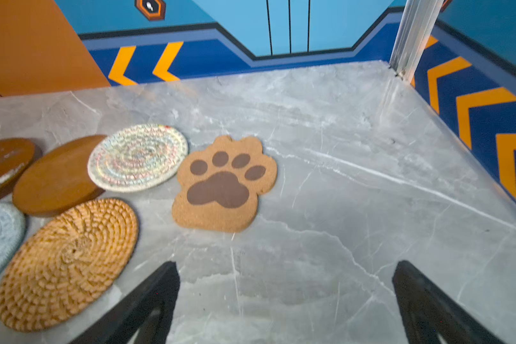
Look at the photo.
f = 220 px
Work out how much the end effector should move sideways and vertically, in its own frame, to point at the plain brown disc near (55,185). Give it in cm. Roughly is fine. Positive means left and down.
26, 6
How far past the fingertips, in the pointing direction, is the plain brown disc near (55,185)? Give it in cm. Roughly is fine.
14
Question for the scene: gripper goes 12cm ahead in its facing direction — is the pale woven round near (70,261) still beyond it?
no
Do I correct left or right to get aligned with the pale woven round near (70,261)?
left
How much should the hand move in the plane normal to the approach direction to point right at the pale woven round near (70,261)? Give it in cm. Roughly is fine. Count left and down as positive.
20, 9
